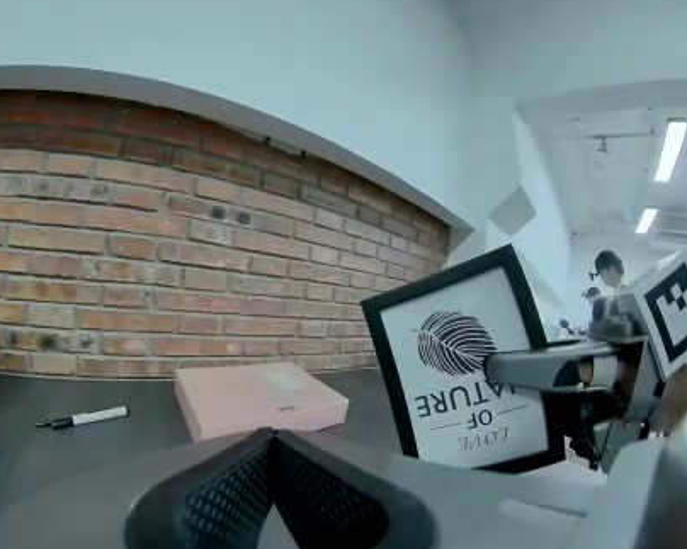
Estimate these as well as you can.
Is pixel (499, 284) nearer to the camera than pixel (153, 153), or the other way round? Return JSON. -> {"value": "pixel (499, 284)"}
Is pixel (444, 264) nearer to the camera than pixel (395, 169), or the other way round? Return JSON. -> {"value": "pixel (395, 169)"}
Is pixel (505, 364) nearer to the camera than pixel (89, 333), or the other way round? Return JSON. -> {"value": "pixel (505, 364)"}
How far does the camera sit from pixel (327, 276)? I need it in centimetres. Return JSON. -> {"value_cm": 81.9}
